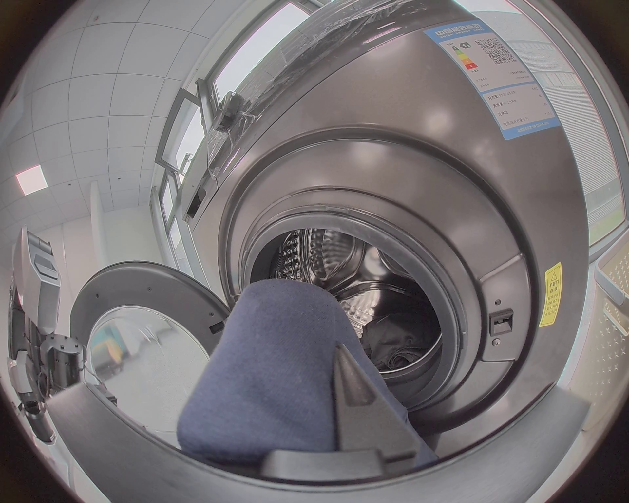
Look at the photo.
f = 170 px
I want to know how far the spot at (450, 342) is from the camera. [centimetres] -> 11.7
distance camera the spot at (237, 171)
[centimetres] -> 20.5
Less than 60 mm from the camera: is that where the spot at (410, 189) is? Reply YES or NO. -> NO
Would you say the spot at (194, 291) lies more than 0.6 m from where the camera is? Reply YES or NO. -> NO
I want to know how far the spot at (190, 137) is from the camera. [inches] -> 59.6
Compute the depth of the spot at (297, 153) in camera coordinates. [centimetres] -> 15.5
